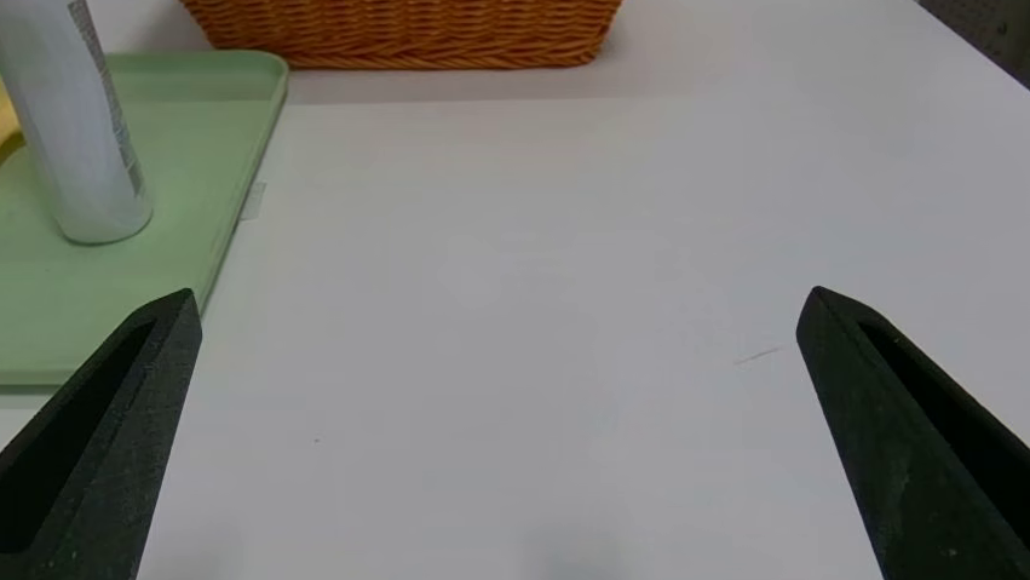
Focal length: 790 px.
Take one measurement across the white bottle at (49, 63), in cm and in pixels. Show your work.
Actual size: about 3.5 cm
Endpoints: (5, 80), (98, 45)
Apparent size = sqrt((98 - 5)^2 + (80 - 45)^2) = 99 px
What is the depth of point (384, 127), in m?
0.403
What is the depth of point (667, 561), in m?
0.211
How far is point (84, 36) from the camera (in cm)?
28.0
